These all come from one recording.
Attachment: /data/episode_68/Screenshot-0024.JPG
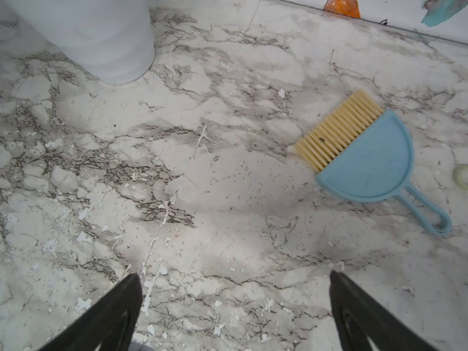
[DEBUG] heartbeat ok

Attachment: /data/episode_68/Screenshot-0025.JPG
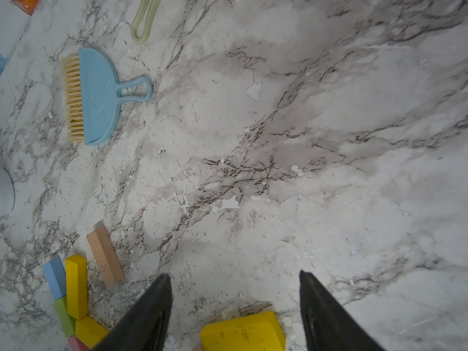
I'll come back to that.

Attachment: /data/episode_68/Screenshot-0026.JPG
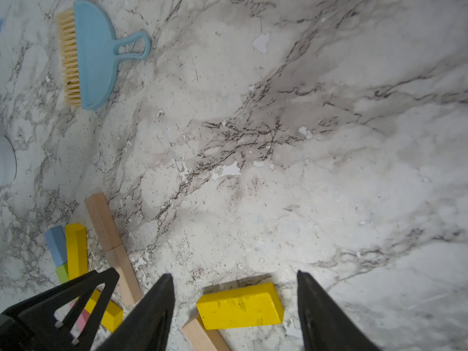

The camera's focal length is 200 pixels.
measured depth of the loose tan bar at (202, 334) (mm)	220
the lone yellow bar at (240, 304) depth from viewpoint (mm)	194
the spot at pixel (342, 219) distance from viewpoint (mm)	161
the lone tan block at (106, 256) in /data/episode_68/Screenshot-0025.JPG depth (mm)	270
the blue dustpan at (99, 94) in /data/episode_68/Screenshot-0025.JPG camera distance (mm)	257
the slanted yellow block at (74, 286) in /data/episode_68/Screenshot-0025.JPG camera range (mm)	302
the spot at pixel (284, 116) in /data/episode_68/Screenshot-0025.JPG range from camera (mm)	179
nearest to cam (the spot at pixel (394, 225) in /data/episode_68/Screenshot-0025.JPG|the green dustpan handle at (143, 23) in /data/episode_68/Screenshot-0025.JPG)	spot at pixel (394, 225) in /data/episode_68/Screenshot-0025.JPG
